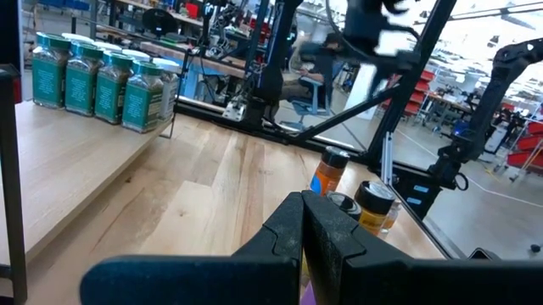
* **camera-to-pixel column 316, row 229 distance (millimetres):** 79
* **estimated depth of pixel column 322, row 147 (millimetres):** 782
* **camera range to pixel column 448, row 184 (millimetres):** 842
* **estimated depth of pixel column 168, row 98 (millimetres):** 505
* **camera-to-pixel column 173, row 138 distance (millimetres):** 579
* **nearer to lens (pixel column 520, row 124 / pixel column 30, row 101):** pixel column 30, row 101
